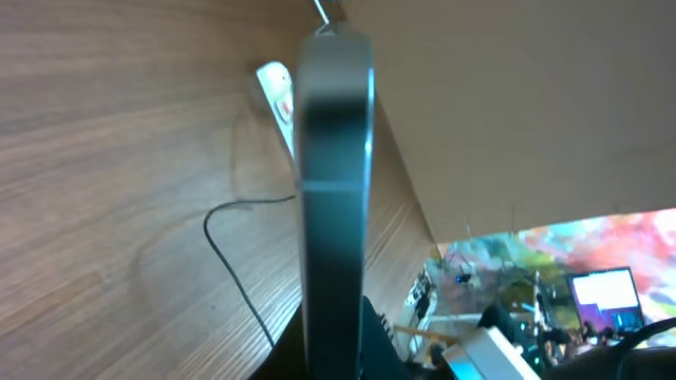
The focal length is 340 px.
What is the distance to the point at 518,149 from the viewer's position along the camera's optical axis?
796mm

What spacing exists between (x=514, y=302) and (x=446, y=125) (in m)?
1.689

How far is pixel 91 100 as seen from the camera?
36.6cm

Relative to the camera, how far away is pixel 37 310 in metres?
0.295

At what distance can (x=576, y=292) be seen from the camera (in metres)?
2.092

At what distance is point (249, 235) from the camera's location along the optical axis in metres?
0.491

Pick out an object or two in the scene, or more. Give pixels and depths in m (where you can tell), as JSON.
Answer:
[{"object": "black cable", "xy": [230, 268]}, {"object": "phone", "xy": [337, 158], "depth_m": 0.049}]

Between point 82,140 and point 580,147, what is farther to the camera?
point 580,147

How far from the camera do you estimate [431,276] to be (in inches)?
99.18

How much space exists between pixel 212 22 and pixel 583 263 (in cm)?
244.0

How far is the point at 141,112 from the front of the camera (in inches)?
15.98

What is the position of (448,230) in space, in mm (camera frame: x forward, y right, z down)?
(967, 310, 112)

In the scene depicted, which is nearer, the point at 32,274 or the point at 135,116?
the point at 32,274

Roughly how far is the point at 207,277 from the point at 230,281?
0.034 m

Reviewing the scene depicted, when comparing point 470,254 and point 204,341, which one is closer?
point 204,341

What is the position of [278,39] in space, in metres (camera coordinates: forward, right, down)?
(0.642, -0.114, -0.285)

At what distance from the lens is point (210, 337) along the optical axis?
412mm

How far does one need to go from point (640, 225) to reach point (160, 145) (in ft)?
8.232
